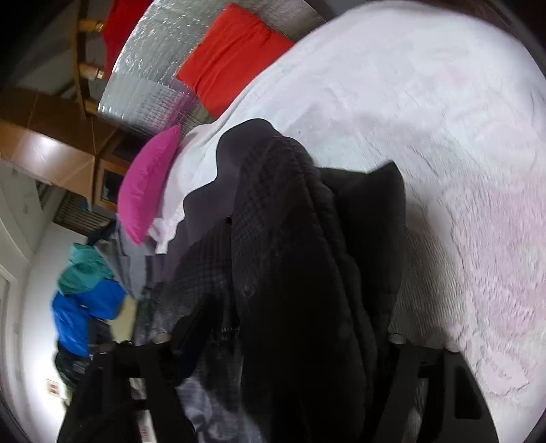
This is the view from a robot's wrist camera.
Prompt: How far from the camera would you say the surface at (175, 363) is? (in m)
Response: 0.07

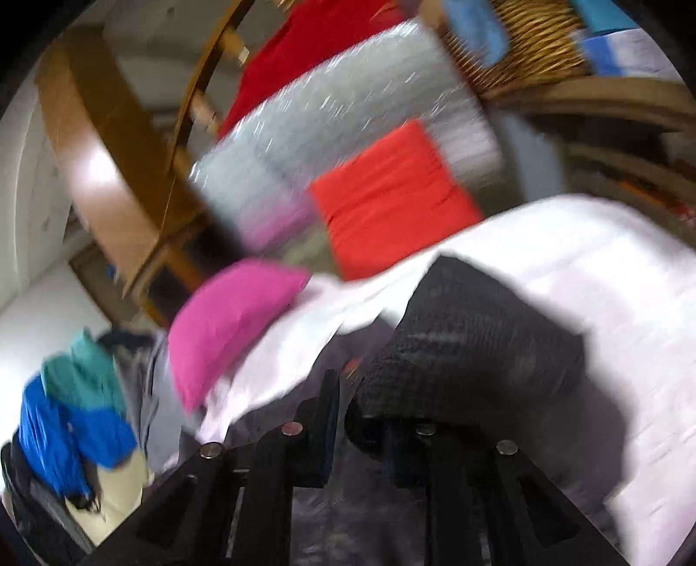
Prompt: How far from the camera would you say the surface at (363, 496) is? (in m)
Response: 0.21

